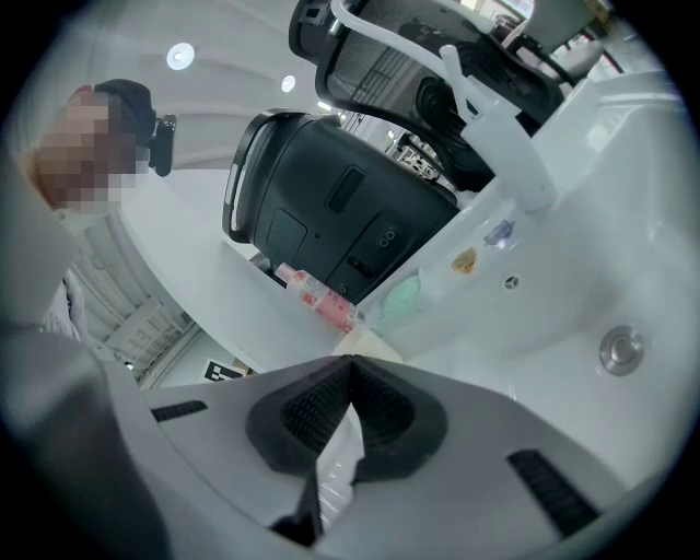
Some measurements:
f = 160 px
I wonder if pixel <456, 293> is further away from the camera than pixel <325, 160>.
no

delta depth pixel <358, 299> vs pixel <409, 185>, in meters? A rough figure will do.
0.17 m

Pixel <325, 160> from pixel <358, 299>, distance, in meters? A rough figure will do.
0.41 m

